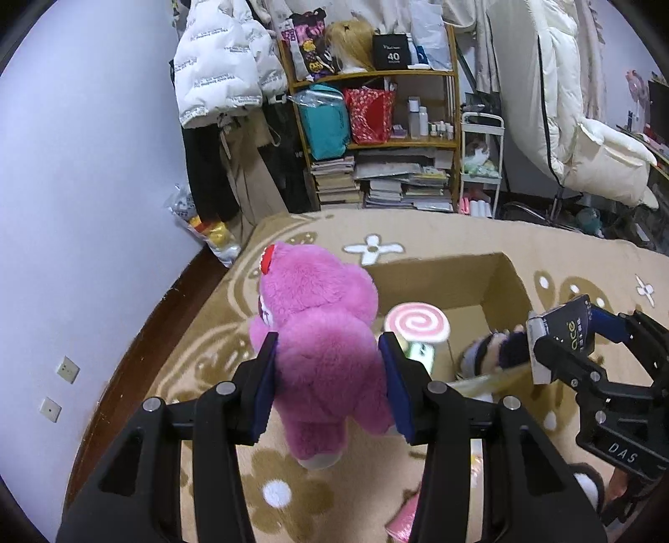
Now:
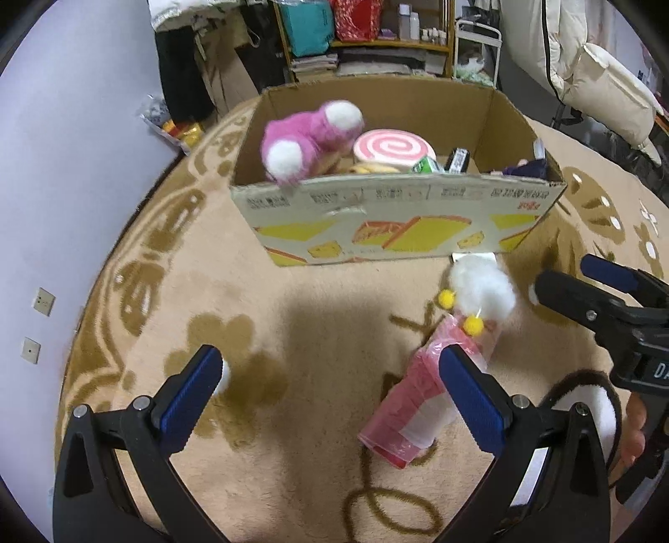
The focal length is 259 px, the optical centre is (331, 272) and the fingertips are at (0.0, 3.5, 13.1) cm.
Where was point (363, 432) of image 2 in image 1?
[388, 527]
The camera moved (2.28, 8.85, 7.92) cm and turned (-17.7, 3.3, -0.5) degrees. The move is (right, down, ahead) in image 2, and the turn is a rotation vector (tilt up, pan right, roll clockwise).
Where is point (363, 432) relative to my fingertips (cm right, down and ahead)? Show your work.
Same point in image 1: (388, 527)
Lens distortion: too large to triangulate
Estimated depth ~ 15.3 cm
Right of the camera ~ 2.2 cm
Down from the camera ~ 11.1 cm
Offset = (right, down, depth) - fingertips = (2.2, 11.1, 15.3) - (0.0, 3.5, 13.1) = (2.2, 7.6, 2.2) cm
Is that point where the fingertips would close? no
